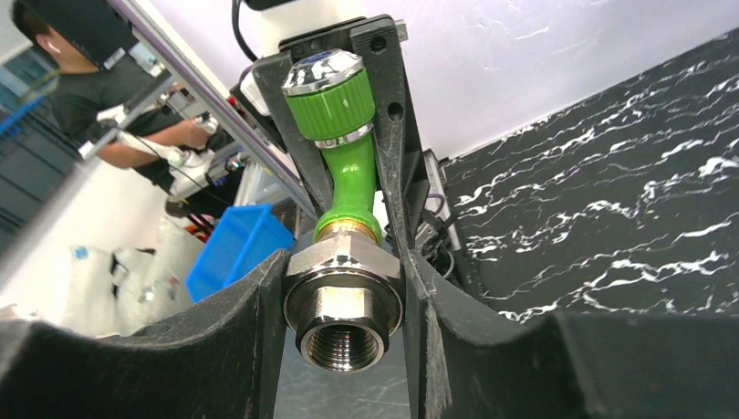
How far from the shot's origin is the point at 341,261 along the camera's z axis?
0.392ft

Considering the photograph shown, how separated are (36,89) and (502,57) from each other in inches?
116.48

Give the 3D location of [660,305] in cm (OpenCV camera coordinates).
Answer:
(34.3, 11.3, 46.4)

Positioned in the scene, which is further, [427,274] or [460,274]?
[460,274]

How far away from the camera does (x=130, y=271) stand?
1959 millimetres

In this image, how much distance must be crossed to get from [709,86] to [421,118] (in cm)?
47.1

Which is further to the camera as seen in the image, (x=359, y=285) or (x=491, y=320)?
(x=359, y=285)

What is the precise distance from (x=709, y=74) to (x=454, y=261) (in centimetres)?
50.9

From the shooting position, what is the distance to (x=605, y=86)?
0.74m

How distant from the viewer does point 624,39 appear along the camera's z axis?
722 millimetres

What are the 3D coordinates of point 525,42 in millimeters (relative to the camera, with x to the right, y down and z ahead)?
(285, -305, 720)

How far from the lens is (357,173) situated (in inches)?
7.35

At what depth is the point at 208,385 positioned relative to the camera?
68 millimetres

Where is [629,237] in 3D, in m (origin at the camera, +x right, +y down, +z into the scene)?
(0.353, 0.038, 0.533)

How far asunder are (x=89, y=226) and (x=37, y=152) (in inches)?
19.88

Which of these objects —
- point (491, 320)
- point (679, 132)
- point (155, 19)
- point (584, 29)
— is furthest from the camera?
point (584, 29)

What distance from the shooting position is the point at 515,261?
0.60 metres

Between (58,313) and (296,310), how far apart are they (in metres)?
2.40

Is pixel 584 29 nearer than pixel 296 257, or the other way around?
pixel 296 257

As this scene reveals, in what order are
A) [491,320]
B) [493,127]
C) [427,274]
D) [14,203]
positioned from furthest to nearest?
[14,203] → [493,127] → [427,274] → [491,320]

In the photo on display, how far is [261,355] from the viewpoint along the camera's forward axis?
10.2cm

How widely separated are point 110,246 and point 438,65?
2.21 metres

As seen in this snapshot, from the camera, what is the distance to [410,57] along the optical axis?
2.401 ft
